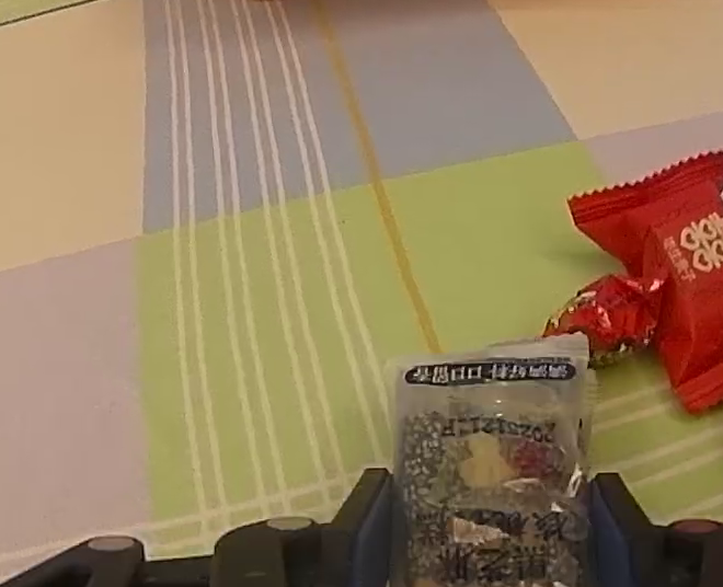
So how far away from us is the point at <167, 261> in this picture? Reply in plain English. Roughly 9.7 inches.
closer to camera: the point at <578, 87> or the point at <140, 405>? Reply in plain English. I'd say the point at <140, 405>.
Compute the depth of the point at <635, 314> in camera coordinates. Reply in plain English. Roughly 7.8 inches.
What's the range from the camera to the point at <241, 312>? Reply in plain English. It's roughly 9.1 inches from the lens.
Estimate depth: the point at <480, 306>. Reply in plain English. I'd say 8.9 inches.
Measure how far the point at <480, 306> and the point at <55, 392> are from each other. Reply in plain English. ~4.8 inches
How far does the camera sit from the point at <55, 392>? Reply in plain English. Looks like 8.5 inches.
